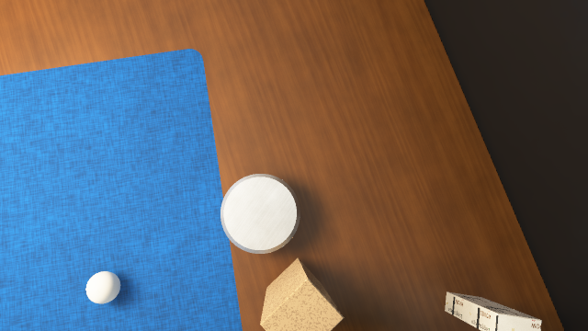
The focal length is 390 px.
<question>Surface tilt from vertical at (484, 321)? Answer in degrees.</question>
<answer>0</answer>
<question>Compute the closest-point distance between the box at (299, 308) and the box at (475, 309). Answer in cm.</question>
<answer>14.2</answer>
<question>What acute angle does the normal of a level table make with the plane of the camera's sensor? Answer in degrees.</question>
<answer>82</answer>
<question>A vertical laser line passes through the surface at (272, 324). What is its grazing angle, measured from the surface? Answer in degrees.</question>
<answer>90</answer>
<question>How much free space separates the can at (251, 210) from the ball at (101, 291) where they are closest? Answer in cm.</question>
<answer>12.4</answer>
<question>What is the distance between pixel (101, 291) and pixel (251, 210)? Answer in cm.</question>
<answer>17.2</answer>
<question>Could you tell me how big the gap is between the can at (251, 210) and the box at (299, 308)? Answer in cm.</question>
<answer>2.2</answer>
